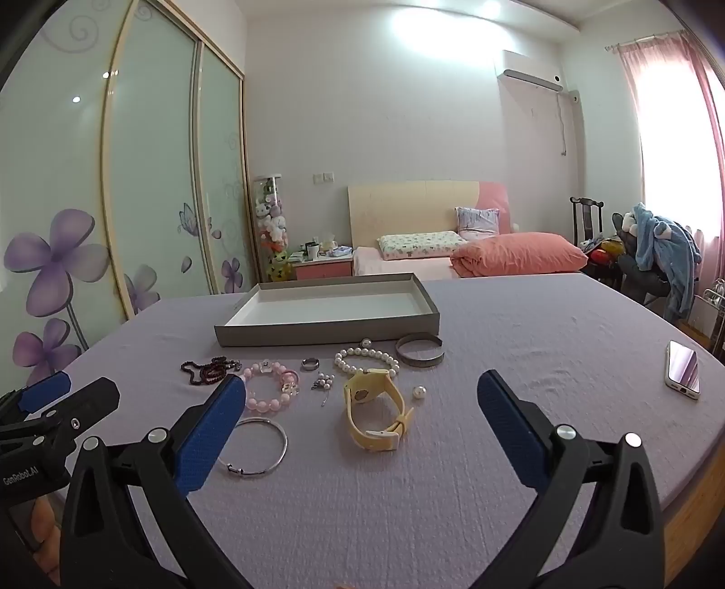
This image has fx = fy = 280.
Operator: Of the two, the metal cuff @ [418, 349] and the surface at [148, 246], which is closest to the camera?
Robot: The metal cuff @ [418, 349] is in front.
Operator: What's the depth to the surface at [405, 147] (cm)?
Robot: 217.9 centimeters, roughly.
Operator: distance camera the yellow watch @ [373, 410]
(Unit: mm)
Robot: It's about 253 millimeters away.
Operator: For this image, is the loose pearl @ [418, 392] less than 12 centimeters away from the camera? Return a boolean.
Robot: false
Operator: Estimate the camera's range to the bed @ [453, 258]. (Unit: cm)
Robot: About 173.9 centimeters from the camera.
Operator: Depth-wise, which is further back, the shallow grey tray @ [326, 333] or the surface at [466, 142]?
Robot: Farther: the surface at [466, 142]
